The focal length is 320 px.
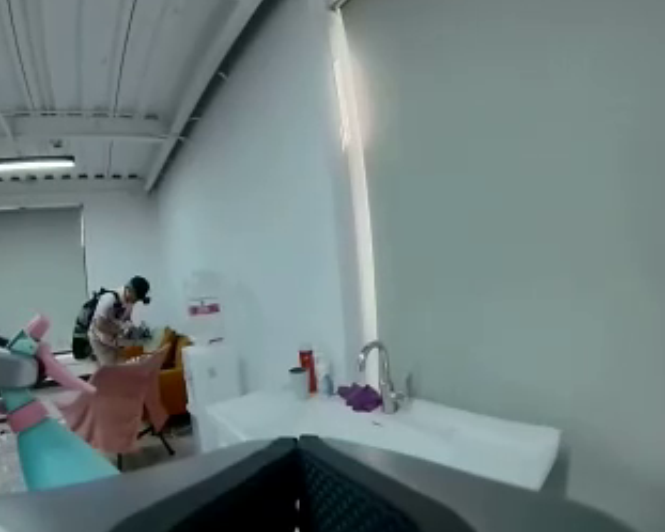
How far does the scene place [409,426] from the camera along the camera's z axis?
931 mm

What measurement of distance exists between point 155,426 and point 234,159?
185.1cm

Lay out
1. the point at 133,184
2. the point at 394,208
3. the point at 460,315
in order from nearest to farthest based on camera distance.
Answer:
1. the point at 460,315
2. the point at 394,208
3. the point at 133,184

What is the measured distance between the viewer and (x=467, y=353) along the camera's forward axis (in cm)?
101.7

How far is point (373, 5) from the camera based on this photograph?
1.201m

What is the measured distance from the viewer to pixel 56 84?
182.1 centimetres

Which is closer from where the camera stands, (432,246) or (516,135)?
(516,135)

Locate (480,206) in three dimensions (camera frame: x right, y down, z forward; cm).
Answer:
(45.9, -18.6, 96.7)

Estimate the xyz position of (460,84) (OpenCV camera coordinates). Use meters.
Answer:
(0.428, -0.595, 0.968)

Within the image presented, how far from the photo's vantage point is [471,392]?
100.4cm

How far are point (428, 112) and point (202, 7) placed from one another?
5.184ft

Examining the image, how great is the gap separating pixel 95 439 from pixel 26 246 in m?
3.741

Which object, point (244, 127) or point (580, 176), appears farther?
point (244, 127)

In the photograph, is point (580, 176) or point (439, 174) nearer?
point (580, 176)

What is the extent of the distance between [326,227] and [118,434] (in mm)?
1757

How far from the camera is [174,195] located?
3.485 metres

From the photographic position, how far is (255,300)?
186.8 cm

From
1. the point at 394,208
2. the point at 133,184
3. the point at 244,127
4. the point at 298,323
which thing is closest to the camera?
the point at 394,208

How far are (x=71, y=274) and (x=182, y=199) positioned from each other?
2481 mm

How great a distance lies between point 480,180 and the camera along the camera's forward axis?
95.9 cm

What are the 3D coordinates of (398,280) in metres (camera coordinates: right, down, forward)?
(0.255, 0.057, 1.239)

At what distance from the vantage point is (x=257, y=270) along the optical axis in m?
1.814

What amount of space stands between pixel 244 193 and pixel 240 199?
0.087 metres
